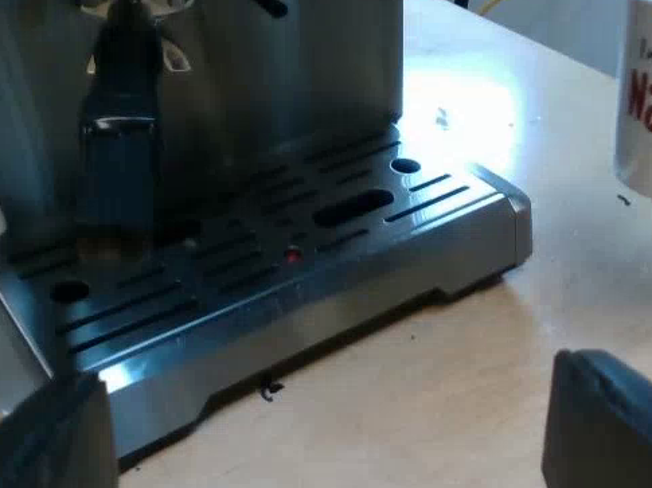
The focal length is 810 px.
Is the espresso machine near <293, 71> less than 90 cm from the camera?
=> Yes
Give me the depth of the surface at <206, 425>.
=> Approx. 40.8 cm
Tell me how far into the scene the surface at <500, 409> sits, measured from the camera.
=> Approx. 43.1 cm
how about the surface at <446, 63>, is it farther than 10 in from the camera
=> Yes
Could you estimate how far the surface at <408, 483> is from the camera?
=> Approx. 39.0 cm
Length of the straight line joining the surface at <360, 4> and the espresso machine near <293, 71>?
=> Approx. 5.8 cm
